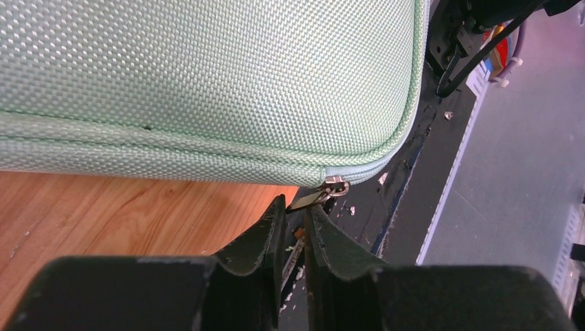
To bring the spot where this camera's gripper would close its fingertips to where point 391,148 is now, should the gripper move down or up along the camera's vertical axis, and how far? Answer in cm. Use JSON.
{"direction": "up", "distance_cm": 2.6}

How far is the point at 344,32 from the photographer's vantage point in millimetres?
113

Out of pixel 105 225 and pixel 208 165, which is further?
pixel 105 225

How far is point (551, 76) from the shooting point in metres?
0.447

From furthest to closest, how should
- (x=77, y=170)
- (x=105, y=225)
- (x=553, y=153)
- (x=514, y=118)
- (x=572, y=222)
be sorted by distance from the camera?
(x=572, y=222), (x=553, y=153), (x=514, y=118), (x=105, y=225), (x=77, y=170)

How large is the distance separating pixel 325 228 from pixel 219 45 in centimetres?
6.9

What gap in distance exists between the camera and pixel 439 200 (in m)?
0.303

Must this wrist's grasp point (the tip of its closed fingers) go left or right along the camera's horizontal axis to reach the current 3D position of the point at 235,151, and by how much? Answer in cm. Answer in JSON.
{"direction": "left", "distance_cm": 1.9}

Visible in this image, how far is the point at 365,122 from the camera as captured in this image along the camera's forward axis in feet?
0.396

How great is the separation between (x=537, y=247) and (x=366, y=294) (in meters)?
0.541

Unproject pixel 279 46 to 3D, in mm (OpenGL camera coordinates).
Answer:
(-6, 42, -102)

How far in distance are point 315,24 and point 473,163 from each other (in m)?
0.303

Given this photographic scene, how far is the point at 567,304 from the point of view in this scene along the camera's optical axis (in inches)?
19.79

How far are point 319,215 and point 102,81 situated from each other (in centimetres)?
8.2

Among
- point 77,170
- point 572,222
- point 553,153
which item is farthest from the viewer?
point 572,222

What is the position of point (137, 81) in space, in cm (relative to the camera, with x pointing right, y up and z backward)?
(-4.5, 2.5, -8.3)

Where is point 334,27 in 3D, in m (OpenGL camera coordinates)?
(0.014, 0.053, -0.111)

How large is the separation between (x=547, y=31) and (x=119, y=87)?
0.575 meters

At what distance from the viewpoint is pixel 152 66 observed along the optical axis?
8.4 centimetres

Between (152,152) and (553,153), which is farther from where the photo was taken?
(553,153)

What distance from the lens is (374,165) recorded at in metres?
0.127

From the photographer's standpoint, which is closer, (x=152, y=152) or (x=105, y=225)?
(x=152, y=152)

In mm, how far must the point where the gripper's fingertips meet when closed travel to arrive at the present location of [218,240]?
65

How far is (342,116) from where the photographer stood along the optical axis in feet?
0.378

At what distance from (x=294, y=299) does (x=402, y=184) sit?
0.139 metres

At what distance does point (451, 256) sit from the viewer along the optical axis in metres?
0.318

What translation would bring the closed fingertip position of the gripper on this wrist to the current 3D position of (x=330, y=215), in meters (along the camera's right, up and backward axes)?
(0.026, -0.019, -0.082)
